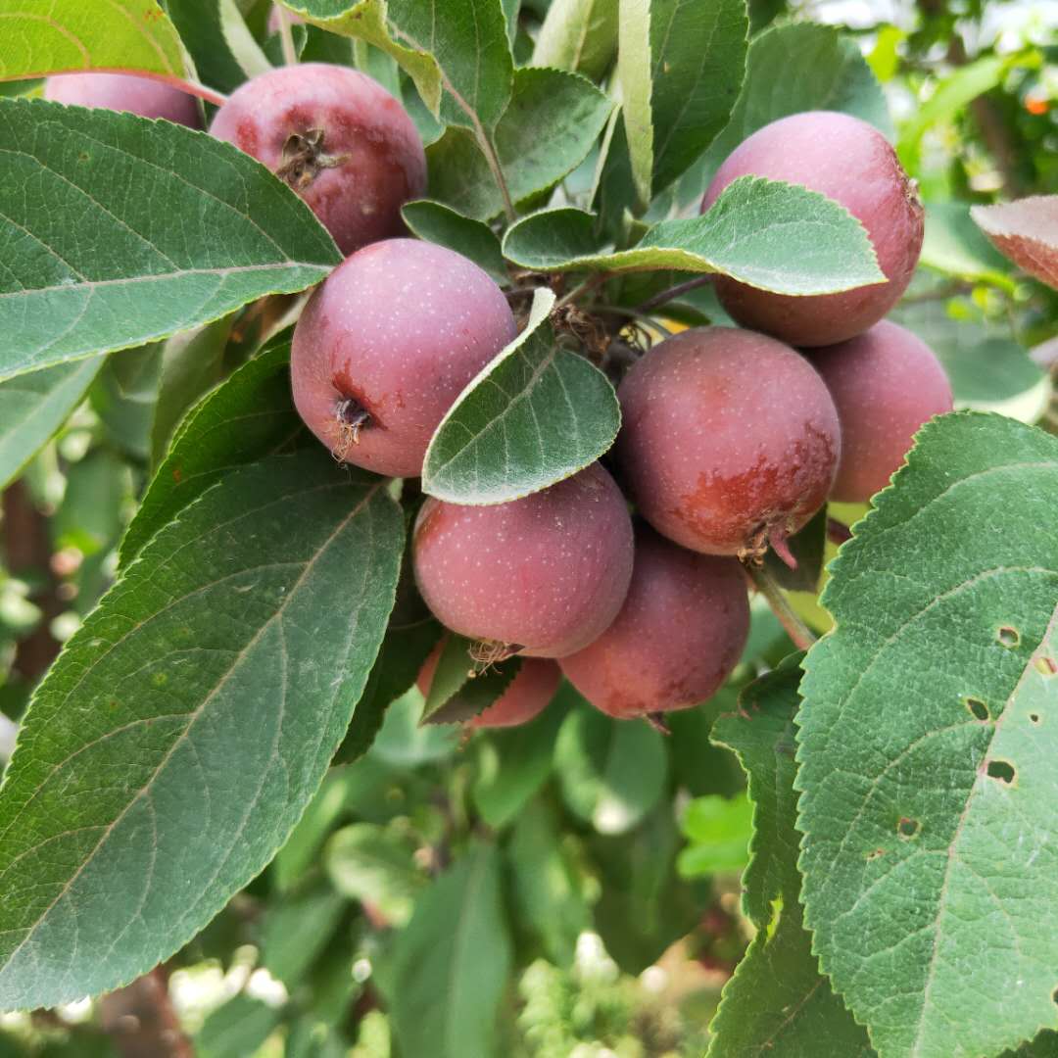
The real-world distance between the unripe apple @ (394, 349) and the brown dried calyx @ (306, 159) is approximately four centimetres.
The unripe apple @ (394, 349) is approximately four centimetres in width.
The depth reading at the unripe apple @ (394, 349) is twenty-five centimetres.
